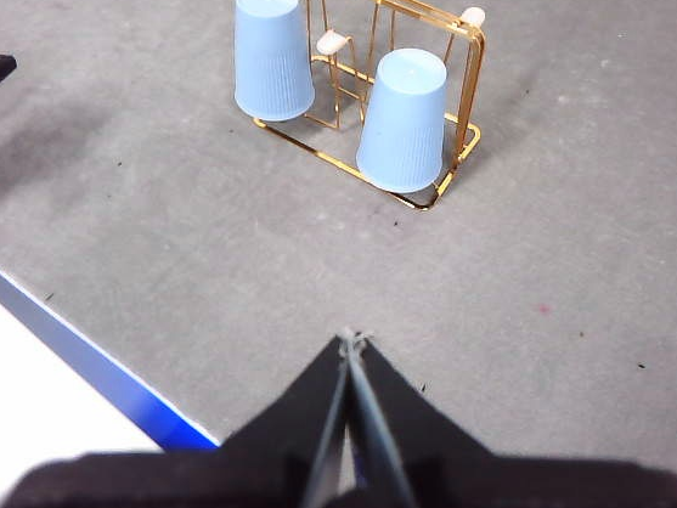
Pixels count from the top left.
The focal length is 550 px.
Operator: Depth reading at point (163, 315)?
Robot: 49.8 centimeters
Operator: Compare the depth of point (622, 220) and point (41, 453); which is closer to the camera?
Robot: point (41, 453)
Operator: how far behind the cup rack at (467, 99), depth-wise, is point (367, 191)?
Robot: 7.5 centimeters
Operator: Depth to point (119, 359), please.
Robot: 47.9 centimeters
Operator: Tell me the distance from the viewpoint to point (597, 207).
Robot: 53.9 centimeters
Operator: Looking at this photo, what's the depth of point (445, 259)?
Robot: 51.7 centimeters
